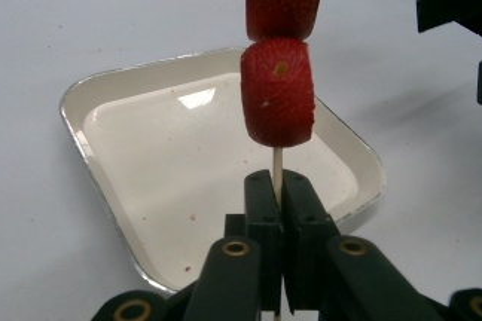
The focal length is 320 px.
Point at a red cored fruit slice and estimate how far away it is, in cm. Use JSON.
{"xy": [277, 85], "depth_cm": 7.7}
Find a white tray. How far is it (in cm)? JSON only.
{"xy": [152, 115], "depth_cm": 20.4}
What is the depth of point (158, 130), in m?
0.197
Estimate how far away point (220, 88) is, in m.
0.232
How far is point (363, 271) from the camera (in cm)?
6.2
